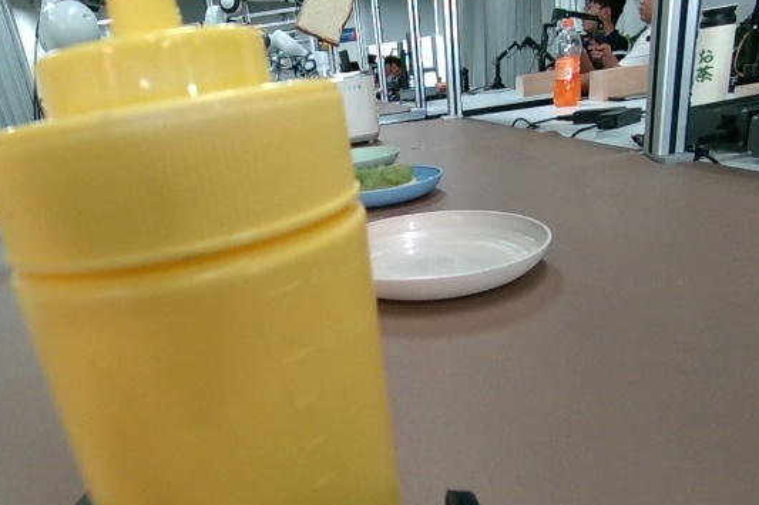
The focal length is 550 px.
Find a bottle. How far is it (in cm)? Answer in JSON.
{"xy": [205, 356], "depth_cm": 8.1}
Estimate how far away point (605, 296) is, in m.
0.377
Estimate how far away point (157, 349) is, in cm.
8.0
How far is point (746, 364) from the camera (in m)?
0.277
